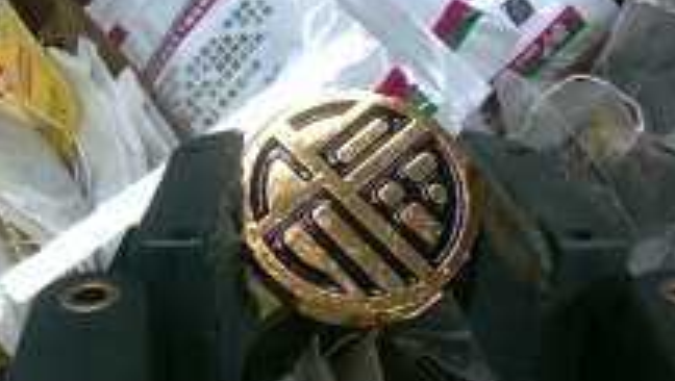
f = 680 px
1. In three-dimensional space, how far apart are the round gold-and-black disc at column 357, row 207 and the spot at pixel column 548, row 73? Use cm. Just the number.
9.5
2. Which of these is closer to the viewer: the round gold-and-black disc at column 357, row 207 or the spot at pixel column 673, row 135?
round gold-and-black disc at column 357, row 207
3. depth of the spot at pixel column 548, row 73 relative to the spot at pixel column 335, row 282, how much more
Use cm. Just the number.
7.9
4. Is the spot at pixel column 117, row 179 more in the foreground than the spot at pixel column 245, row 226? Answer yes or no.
No.
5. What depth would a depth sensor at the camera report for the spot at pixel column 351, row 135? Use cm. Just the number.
9.9
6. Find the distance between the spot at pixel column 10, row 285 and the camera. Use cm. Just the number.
10.9
